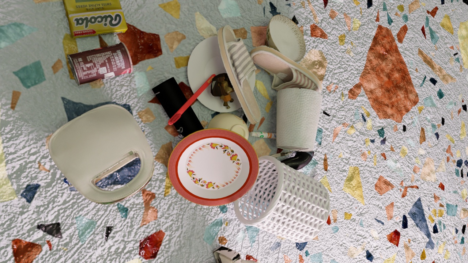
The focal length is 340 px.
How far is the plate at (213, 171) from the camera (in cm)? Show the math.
Edges: (167, 167), (258, 167)
True size across the view ≈ 23.1 cm
Size in the image = 258 − 167 = 91 px
Depth = focal length × true size ÷ size in the image = 340 × 23.1 ÷ 91 = 86.3 cm
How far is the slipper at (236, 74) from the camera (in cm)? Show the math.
Edges: (221, 27), (260, 119)
True size across the view ≈ 26.6 cm
Size in the image = √((260 − 221)² + (119 − 27)²) = 100 px
Depth = focal length × true size ÷ size in the image = 340 × 26.6 ÷ 100 = 90.4 cm
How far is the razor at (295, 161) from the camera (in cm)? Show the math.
Edges: (281, 160), (310, 160)
True size across the view ≈ 9.1 cm
Size in the image = 310 − 281 = 29 px
Depth = focal length × true size ÷ size in the image = 340 × 9.1 ÷ 29 = 106.7 cm
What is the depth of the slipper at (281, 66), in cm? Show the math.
Edges: (252, 50), (321, 92)
True size across the view ≈ 23.3 cm
Size in the image = √((321 − 252)² + (92 − 50)²) = 81 px
Depth = focal length × true size ÷ size in the image = 340 × 23.3 ÷ 81 = 97.8 cm
